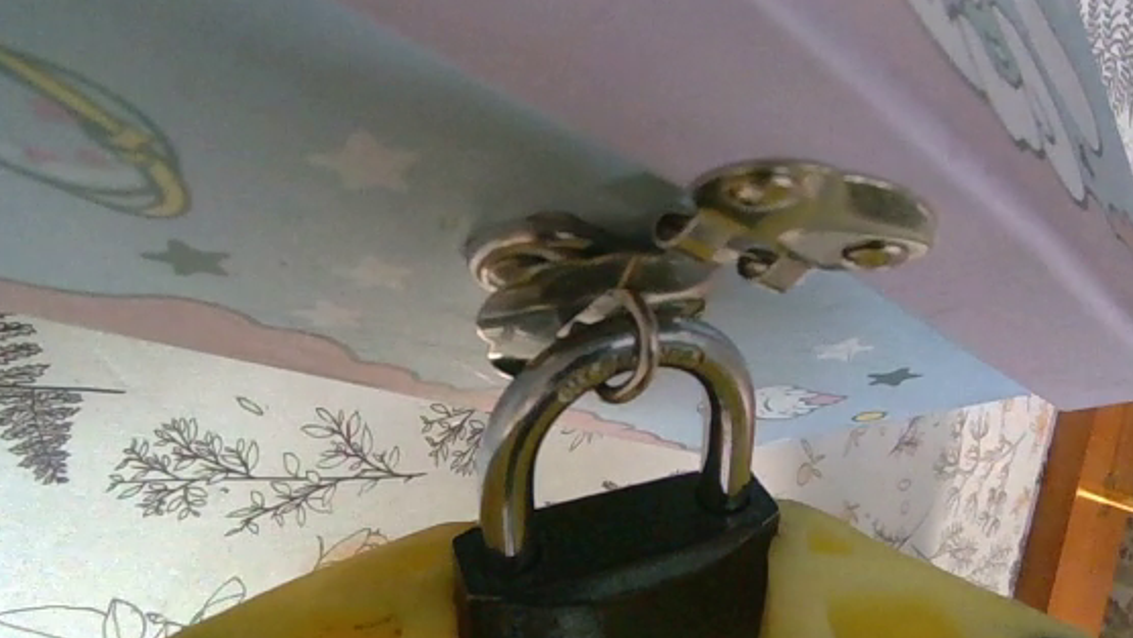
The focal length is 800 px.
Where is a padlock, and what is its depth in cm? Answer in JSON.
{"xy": [612, 606], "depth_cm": 7.2}
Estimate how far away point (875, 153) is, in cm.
6.1
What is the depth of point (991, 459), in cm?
38.5
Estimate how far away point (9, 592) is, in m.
0.124
